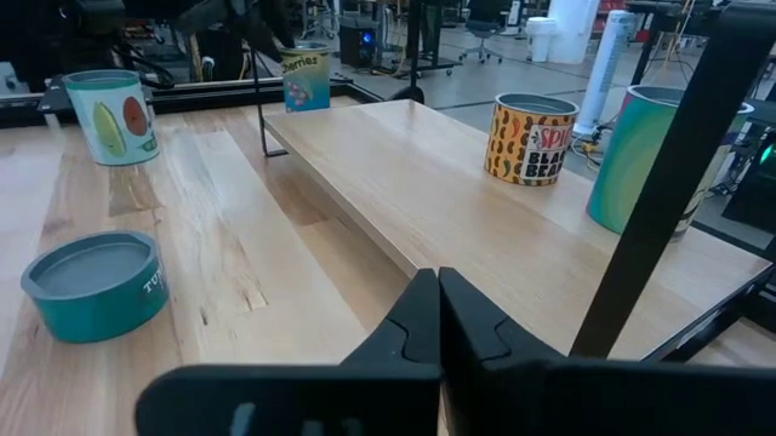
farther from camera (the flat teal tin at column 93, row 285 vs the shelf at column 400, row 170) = shelf
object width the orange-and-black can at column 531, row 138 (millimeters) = 60
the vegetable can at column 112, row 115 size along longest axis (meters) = 0.107
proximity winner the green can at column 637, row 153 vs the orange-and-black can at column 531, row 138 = green can
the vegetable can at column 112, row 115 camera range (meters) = 0.395
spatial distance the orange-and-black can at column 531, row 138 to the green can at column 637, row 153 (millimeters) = 81
